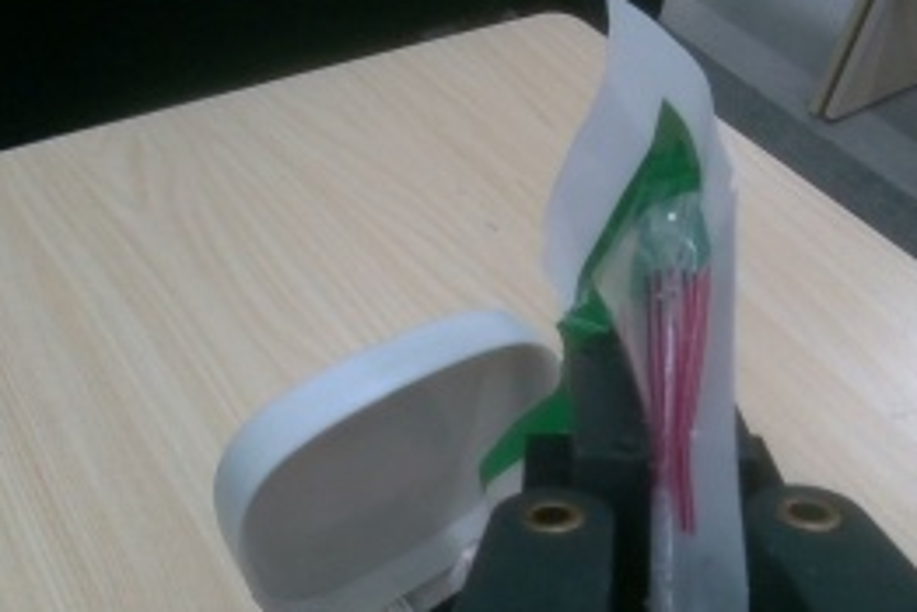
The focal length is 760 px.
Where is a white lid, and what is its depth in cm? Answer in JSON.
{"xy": [348, 501], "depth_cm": 15.1}
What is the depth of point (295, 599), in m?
0.162
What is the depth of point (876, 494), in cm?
34.7
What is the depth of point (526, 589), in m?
0.061
